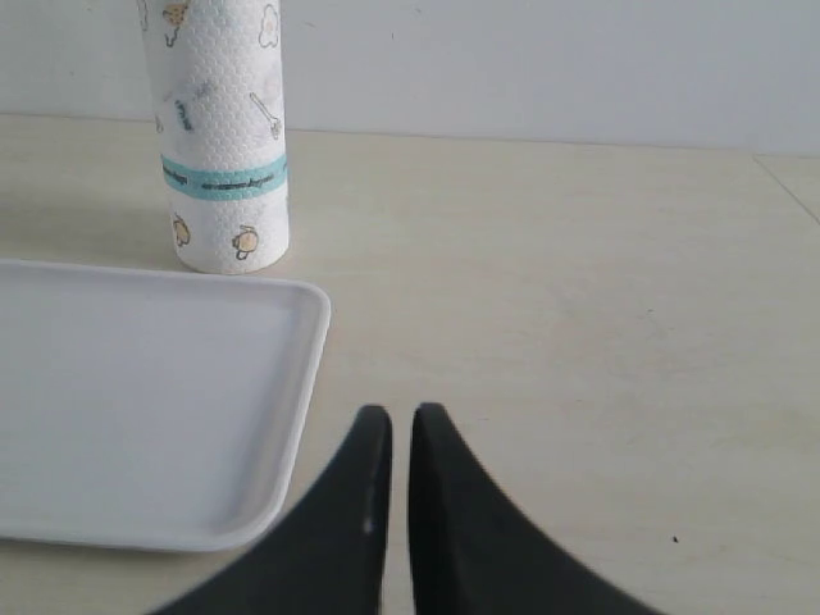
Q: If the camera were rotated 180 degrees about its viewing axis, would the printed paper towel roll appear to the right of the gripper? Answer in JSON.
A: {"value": "yes"}
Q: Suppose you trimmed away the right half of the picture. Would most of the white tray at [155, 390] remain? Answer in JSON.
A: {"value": "yes"}
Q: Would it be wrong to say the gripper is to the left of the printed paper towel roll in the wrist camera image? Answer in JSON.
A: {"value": "yes"}
